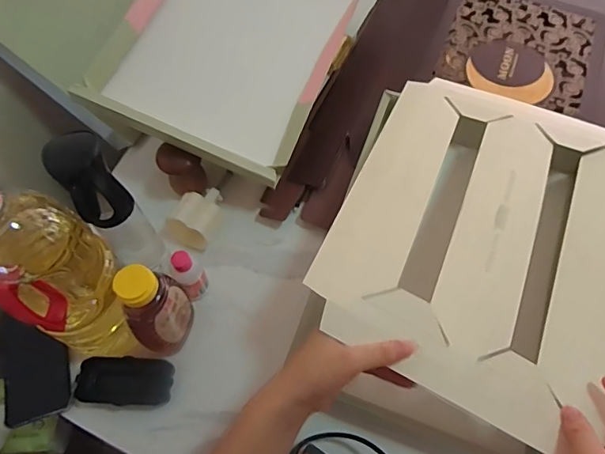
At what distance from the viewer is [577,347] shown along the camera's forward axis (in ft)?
1.466

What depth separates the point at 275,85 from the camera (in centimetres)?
77.4

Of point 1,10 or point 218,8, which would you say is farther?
point 218,8

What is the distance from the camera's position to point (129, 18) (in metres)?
0.664

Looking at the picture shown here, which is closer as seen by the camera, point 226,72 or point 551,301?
point 551,301

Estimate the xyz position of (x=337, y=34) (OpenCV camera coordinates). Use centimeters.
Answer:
(5.4, -30.0, 71.2)

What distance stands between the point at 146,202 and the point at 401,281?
0.447 m

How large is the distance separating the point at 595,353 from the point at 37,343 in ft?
2.018

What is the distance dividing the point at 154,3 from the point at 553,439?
29.26 inches

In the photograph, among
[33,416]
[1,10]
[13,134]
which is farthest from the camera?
[13,134]

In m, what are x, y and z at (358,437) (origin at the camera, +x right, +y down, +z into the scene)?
(0.060, 0.227, 0.493)

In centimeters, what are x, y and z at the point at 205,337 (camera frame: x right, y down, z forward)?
(-12.4, 14.0, 57.5)

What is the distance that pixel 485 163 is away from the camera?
55.1 cm

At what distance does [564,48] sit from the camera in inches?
28.75

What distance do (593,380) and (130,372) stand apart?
0.490 m

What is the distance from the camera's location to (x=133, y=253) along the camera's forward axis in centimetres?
56.2

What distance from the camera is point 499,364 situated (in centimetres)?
42.0

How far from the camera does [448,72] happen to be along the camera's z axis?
2.353 feet

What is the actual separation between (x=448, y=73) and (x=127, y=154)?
0.521 m

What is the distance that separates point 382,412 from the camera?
52.6 cm

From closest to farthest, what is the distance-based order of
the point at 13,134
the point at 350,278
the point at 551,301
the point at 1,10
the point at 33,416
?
the point at 350,278 < the point at 551,301 < the point at 33,416 < the point at 1,10 < the point at 13,134

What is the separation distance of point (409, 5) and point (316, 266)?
569 millimetres
